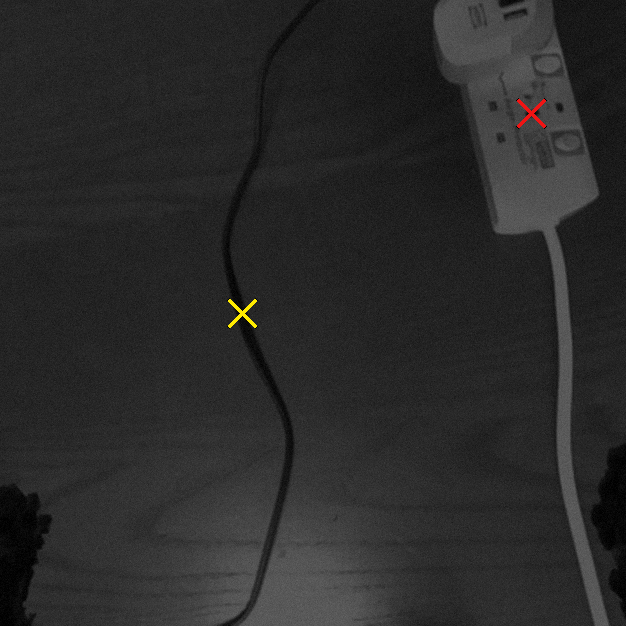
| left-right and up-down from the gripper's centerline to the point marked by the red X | Right: 14.8 cm, then up: 3.7 cm. |
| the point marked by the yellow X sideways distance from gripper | Left: 4.0 cm. |
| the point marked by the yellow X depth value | 40.1 cm. |
